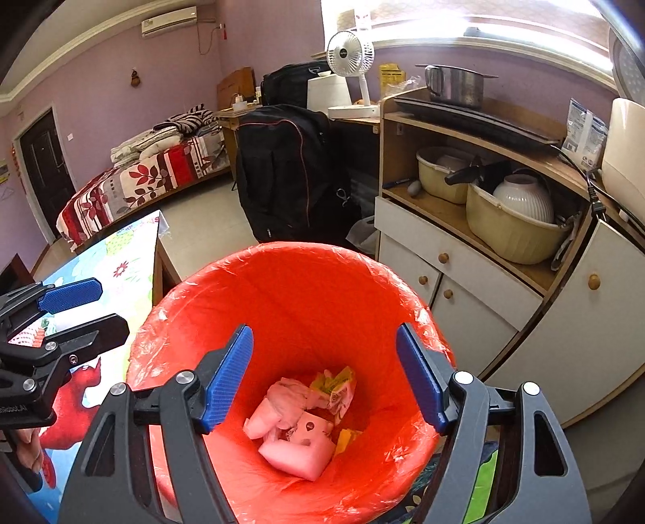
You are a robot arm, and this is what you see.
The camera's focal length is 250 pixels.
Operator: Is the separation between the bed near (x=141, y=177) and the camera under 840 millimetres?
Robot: no
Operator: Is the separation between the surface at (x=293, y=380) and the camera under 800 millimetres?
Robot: yes
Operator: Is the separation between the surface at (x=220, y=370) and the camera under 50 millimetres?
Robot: no
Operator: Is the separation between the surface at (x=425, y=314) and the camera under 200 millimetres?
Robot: yes
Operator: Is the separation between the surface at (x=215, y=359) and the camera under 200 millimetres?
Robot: yes
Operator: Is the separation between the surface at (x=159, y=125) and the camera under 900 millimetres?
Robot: no
